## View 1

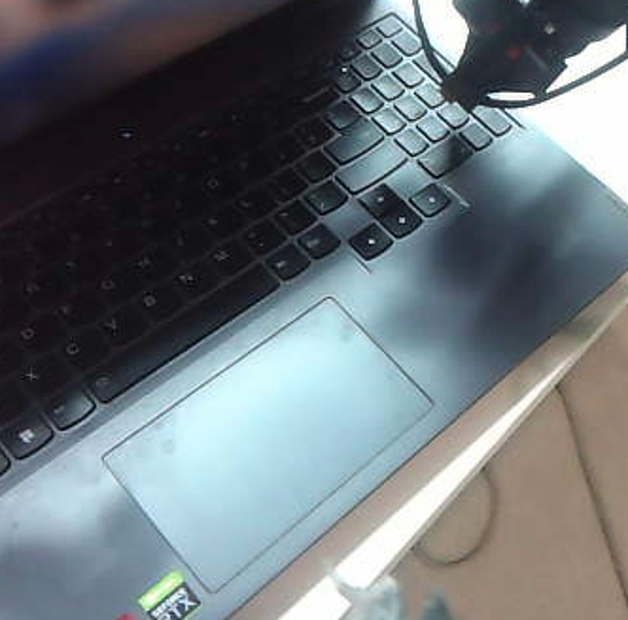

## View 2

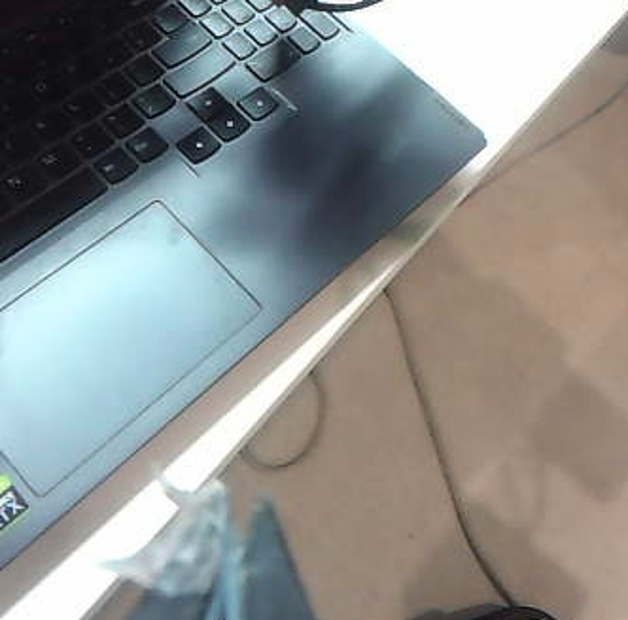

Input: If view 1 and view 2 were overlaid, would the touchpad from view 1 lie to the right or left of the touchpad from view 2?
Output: right
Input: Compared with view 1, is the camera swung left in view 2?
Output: no
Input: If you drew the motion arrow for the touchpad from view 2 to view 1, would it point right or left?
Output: right
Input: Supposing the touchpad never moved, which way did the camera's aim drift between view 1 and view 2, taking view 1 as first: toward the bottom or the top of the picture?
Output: the bottom
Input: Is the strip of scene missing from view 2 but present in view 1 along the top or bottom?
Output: top
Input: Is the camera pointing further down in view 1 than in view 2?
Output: no
